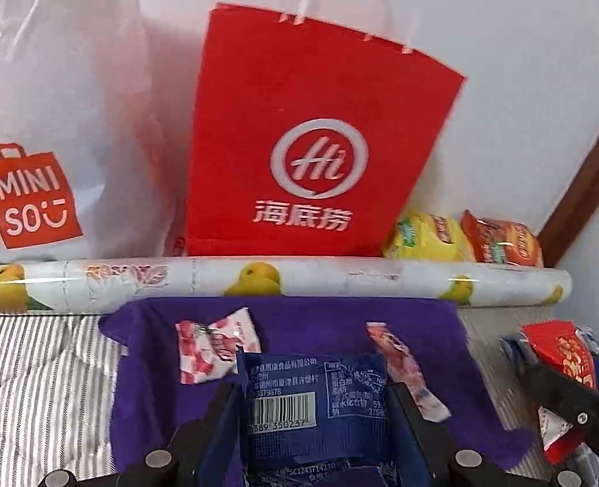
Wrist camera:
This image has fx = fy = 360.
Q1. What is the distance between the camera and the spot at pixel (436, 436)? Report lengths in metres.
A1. 0.077 m

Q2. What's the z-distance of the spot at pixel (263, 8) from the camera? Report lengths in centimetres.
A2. 30.2 cm

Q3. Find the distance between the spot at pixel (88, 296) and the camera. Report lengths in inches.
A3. 10.9 in

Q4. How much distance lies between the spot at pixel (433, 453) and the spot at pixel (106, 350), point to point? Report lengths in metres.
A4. 0.307 m

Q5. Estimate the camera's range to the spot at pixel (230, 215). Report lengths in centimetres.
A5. 34.2 cm

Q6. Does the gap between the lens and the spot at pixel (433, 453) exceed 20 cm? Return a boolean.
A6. false

